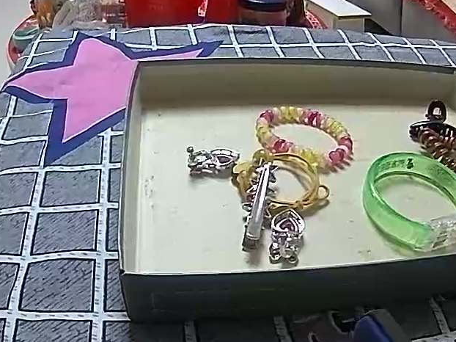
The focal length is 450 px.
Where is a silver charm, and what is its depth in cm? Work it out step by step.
Pixel: (219, 159)
Edges: (186, 160), (238, 162)
Span in pixels = √((238 − 186)² + (162 − 160)²) = 52 px
True span ≈ 3.4 cm
Distance from the camera = focal length × true span / span in pixels = 450 × 3.4 / 52 = 29.4 cm
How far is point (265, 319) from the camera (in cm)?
20.7
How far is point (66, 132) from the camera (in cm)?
33.8
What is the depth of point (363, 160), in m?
0.294
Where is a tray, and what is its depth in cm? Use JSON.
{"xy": [219, 275], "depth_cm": 18.7}
